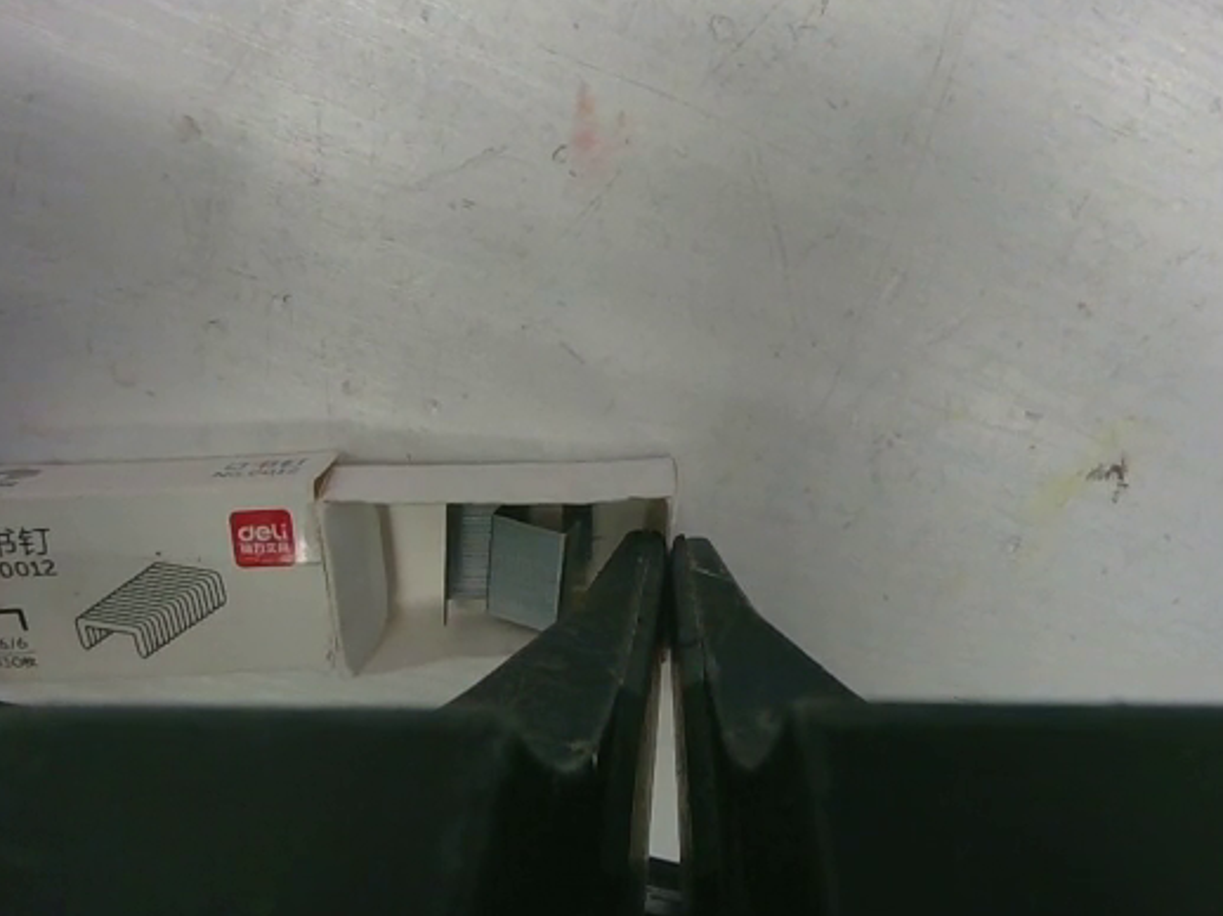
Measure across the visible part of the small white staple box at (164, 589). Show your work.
Actual span ~ 3.2 cm
Edge pixels: (159, 460), (168, 675)
Span in the image = sqrt((168 - 159)**2 + (675 - 460)**2) = 215 px
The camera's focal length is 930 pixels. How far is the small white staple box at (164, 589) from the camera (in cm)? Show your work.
Distance from the camera = focal length * actual span / span in the image = 930 * 3.2 / 215 = 13.8 cm
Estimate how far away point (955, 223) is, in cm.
13.4
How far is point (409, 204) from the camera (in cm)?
12.8
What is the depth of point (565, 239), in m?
0.132
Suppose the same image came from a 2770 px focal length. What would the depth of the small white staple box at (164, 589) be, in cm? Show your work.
Distance from the camera = focal length * actual span / span in the image = 2770 * 3.2 / 215 = 41.2 cm
